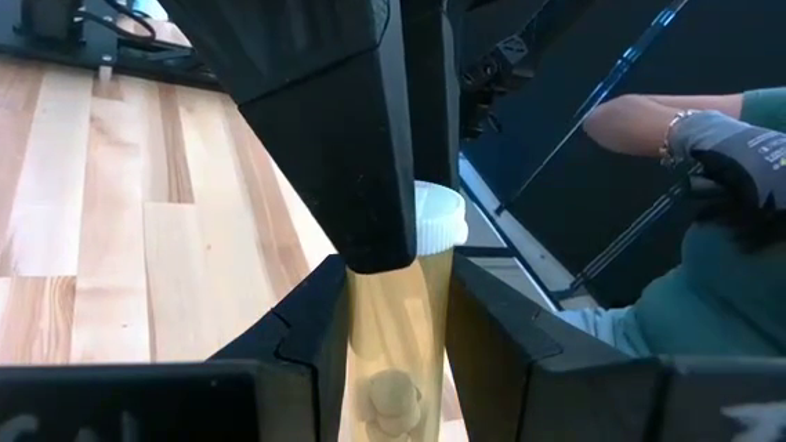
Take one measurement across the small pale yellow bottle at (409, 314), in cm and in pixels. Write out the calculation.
True size ≈ 2.0 cm
Edges: (351, 306), (445, 319)
Apparent size = √((445 − 351)² + (319 − 306)²) = 95 px
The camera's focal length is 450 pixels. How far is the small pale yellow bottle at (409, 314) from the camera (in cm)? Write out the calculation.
Depth = focal length × true size / apparent size = 450 × 2.0 / 95 = 9.5 cm
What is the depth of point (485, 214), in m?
2.39
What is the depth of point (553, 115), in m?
2.27
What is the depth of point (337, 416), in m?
0.08
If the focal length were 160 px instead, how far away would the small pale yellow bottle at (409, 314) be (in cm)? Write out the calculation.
Depth = focal length × true size / apparent size = 160 × 2.0 / 95 = 3.4 cm
